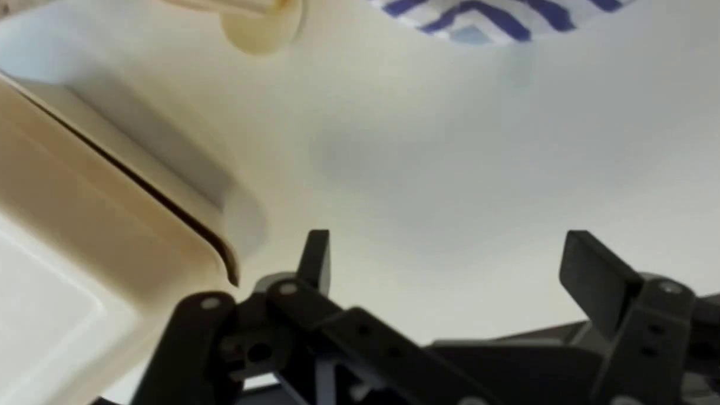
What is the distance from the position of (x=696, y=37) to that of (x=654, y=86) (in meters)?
0.02

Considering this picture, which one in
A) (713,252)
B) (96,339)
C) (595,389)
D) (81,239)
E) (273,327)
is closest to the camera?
(595,389)

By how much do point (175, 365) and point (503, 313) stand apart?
218 millimetres

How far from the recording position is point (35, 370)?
0.22 metres

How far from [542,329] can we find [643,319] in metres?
0.18

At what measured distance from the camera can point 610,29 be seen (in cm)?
17.7

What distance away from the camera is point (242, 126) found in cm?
21.8

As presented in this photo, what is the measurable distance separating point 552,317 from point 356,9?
206 mm

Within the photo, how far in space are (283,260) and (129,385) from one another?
0.637 ft

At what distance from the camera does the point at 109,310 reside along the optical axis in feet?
0.62

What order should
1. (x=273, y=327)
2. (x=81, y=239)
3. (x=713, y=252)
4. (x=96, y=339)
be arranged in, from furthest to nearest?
1. (x=713, y=252)
2. (x=96, y=339)
3. (x=81, y=239)
4. (x=273, y=327)

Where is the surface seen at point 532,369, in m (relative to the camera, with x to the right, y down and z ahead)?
(0.035, 0.034, 0.088)

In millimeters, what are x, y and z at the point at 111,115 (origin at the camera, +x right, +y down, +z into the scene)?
(-127, -44, 222)

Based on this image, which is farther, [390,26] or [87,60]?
[87,60]

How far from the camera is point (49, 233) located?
17.2 centimetres

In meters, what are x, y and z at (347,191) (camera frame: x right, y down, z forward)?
(-0.006, -0.006, 0.231)

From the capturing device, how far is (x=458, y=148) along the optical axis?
0.21 m

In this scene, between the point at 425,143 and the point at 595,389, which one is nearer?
the point at 595,389

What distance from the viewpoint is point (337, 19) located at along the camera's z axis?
0.19 metres

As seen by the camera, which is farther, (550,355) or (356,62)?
(356,62)

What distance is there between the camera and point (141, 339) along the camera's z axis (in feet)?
0.70

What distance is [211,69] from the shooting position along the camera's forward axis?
204mm

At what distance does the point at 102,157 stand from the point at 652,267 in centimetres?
28.0
